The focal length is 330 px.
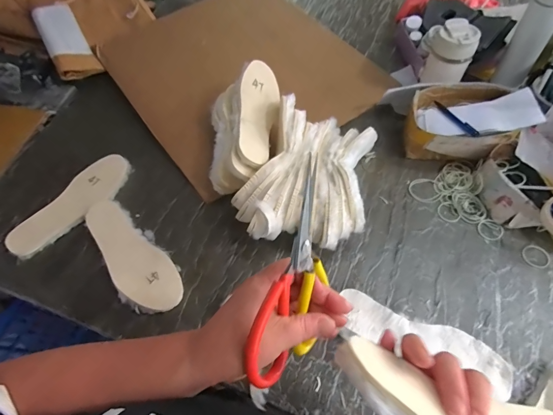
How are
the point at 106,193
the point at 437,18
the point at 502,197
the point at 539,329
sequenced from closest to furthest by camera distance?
1. the point at 539,329
2. the point at 502,197
3. the point at 106,193
4. the point at 437,18

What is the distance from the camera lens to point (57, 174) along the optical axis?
2.307 feet

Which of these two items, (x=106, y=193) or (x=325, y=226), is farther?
(x=106, y=193)

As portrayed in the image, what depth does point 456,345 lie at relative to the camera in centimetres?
49.6

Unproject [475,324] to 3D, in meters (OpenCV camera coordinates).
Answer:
(0.316, 0.185, 0.524)

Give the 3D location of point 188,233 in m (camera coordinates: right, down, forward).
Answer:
(-0.168, 0.049, 0.635)

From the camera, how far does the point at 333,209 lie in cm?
53.5

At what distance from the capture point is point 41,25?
2.756ft

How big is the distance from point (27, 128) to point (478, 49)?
1.088 metres

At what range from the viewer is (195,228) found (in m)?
0.641

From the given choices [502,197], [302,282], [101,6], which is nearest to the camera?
[302,282]

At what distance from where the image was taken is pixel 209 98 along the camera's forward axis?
851mm

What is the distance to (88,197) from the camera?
25.92 inches

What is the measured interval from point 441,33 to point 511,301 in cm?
51.7

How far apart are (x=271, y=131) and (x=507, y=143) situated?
44.3 cm

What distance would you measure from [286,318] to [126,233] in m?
0.464

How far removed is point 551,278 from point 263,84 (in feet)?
2.055

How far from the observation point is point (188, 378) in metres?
0.267

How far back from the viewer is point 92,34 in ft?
2.890

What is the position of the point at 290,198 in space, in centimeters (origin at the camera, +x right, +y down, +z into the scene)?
(2.4, -1.5, 55.9)

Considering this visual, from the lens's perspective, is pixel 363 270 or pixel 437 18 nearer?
pixel 363 270

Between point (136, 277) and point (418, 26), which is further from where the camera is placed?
point (418, 26)

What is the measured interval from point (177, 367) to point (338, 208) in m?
0.349
